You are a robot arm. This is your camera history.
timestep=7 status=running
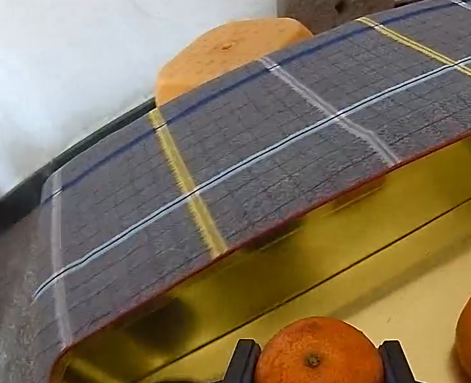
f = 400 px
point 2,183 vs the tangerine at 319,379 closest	The tangerine at 319,379.
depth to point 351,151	23.1 cm.
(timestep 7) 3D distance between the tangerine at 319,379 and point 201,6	148.7 cm.
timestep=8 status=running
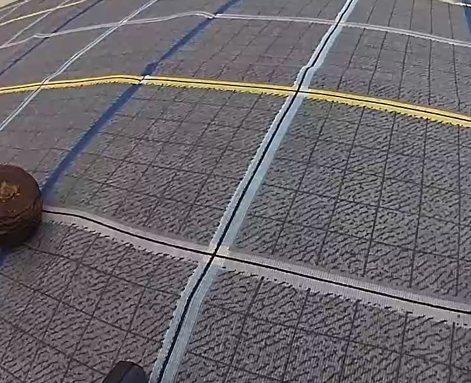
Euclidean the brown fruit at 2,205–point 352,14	27.3 cm.
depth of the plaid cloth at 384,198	14.7 cm.
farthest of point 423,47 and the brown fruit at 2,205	Point 423,47.
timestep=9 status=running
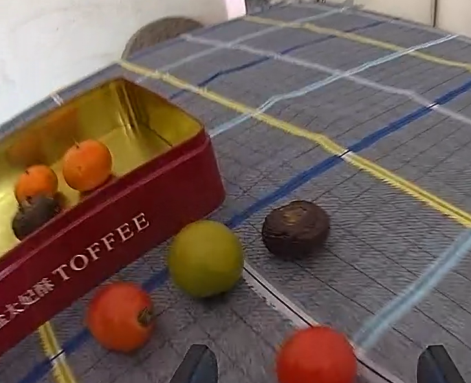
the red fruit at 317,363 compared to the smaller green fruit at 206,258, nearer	The red fruit.
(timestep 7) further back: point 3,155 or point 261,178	Point 3,155.
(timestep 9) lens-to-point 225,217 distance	23.6 cm.
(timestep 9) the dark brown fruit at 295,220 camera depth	19.3 cm.
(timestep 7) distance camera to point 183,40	143.9 cm.
